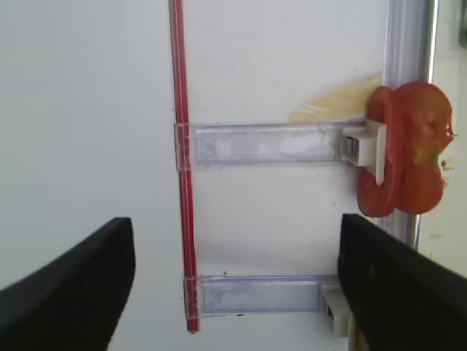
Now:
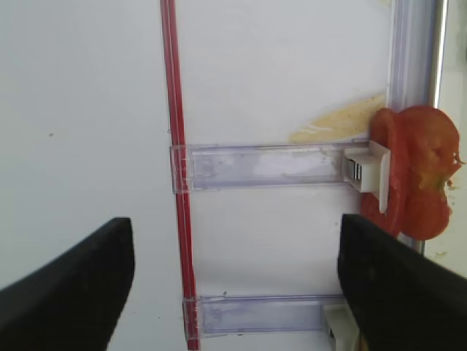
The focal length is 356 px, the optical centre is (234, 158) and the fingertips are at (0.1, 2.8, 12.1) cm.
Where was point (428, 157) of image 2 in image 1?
[422, 131]
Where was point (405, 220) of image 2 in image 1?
[400, 195]
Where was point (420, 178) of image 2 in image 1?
[415, 153]
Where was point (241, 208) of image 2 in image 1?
[242, 186]
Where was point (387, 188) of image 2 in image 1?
[384, 162]
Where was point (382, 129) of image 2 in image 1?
[379, 107]
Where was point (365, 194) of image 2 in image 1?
[363, 172]
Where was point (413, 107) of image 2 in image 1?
[408, 83]
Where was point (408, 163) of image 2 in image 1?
[404, 139]
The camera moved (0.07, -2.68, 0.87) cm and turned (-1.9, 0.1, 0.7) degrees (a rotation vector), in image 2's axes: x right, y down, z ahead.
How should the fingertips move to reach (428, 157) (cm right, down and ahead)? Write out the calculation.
In image 1: (422, 131)
Lens distortion: small
Corrected for the turn = (422, 131) rotated by (1.9, -0.1, -0.7) degrees = (421, 117)
Shift in y = 117 − 157 = -40 px
Pixels from centre = 117 − 158 = -41 px
Depth = (focal length × move down − pixels from centre × move ahead) ÷ shift = (356 × (-2.68) − (-41) × 0.87) ÷ (-40) = (-954.08 − (-35.67)) ÷ (-40) = -918.41 ÷ (-40) = 23.0 cm
Right of the camera ≈ 12.4 cm
Down from the camera ≈ -0.1 cm
Offset = (right, down, depth) − fingertips = (12.4, -0.1, 23.0) − (0.1, 2.8, 12.1) = (12.3, -2.9, 10.9) cm
Between the fingers? no
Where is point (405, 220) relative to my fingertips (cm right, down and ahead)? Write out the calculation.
In image 1: (400, 195)
Lens distortion: small
Corrected for the turn = (400, 195) rotated by (1.9, -0.1, -0.7) degrees = (399, 181)
Shift in y = 181 − 220 = -39 px
Pixels from centre = 181 − 158 = 23 px
Depth = (focal length × move down − pixels from centre × move ahead) ÷ shift = (356 × (-2.68) − 23 × 0.87) ÷ (-39) = (-954.08 − 20.01) ÷ (-39) = -974.09 ÷ (-39) = 25.0 cm
Right of the camera = (x − centre x) × depth ÷ focal length = (405 − 234) × 25.0 ÷ 356 = 12.0 cm
Down from the camera = (y − centre y) × depth ÷ focal length = (220 − 158) × 25.0 ÷ 356 = 4.4 cm
Offset = (right, down, depth) − fingertips = (12.0, 4.4, 25.0) − (0.1, 2.8, 12.1) = (11.9, 1.6, 12.9) cm
Between the fingers? no
